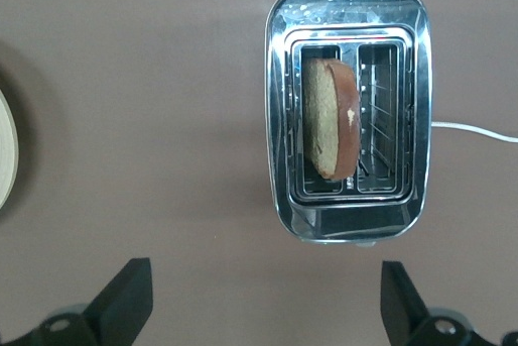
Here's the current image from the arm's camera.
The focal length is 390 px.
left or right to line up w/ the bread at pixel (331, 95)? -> right
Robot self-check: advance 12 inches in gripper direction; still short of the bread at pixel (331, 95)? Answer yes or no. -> no
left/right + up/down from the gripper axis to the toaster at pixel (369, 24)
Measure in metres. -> right by 0.077 metres; up by 0.129 metres
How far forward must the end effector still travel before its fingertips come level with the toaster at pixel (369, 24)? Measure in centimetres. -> around 19.7 centimetres
